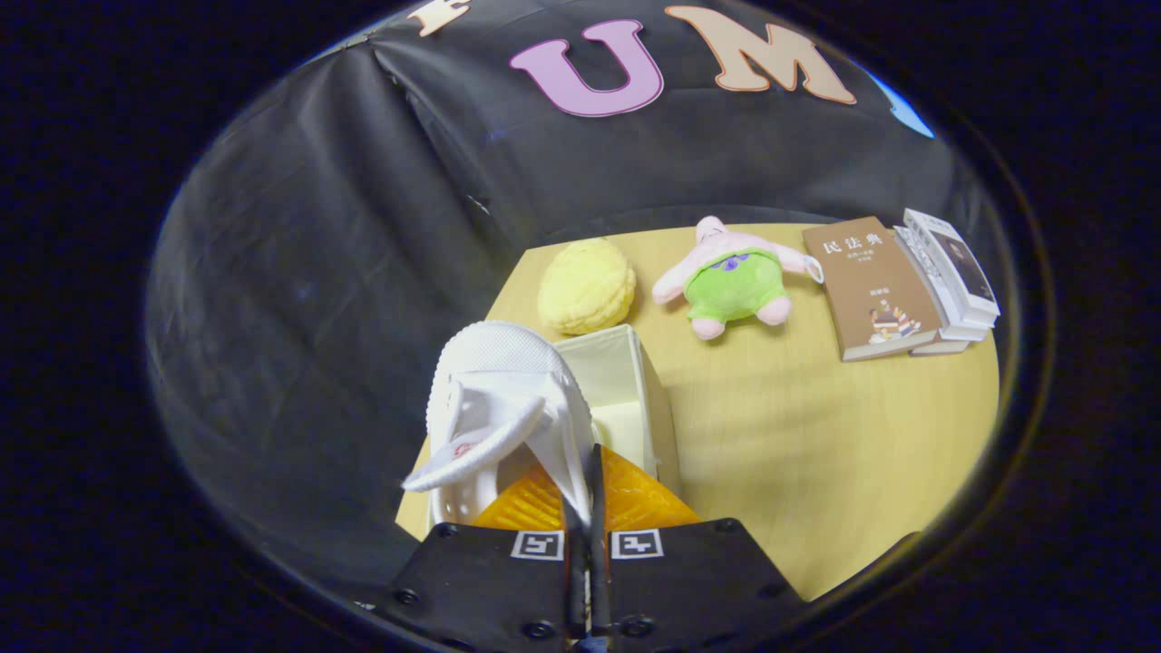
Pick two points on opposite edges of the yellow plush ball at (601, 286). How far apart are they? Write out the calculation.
Real span ≈ 14.6 cm
Endpoints: (540, 286), (635, 286)
Span in the image = 635 - 540 = 95 px
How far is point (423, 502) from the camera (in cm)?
38.2
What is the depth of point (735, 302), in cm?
32.7
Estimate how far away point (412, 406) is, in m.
0.649
